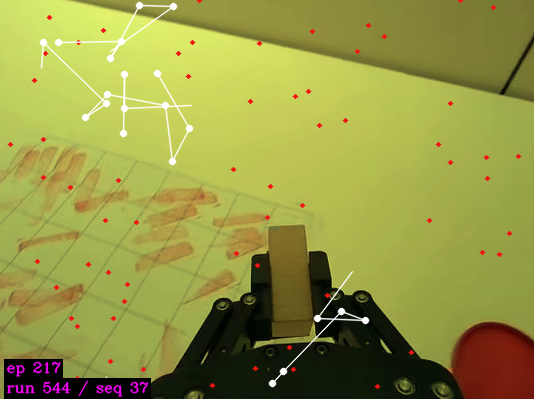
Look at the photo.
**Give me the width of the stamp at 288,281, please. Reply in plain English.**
The real-world width of the stamp at 288,281 is close to 0.016 m.

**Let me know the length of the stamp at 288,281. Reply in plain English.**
The actual length of the stamp at 288,281 is close to 0.046 m.

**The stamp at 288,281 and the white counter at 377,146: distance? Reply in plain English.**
Between the stamp at 288,281 and the white counter at 377,146, the distance is 0.224 m.

